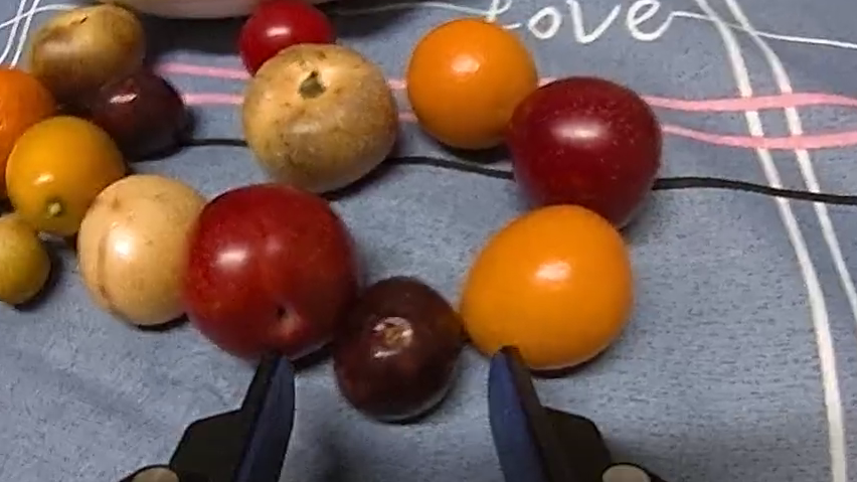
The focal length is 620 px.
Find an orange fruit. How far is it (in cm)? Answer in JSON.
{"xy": [471, 71], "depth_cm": 15.9}
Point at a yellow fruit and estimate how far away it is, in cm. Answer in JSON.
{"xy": [62, 163], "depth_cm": 15.6}
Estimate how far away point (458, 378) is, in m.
0.138
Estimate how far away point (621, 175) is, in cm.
13.6
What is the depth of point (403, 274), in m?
0.157
